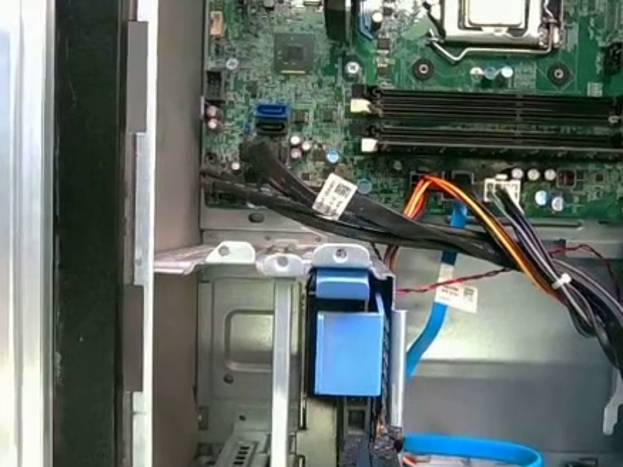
Given point [369, 218] and point [62, 264], return the one farther from the camera.
Answer: point [369, 218]
Given point [163, 117] and point [459, 0], return the one farther from the camera.
Answer: point [459, 0]
Given point [545, 322] and point [167, 151], return the one farther from the camera.
Answer: point [545, 322]
Give me the range from the camera to point [204, 429]. (Unit: centimetres) Round it. Leave out the unit.
Answer: 33
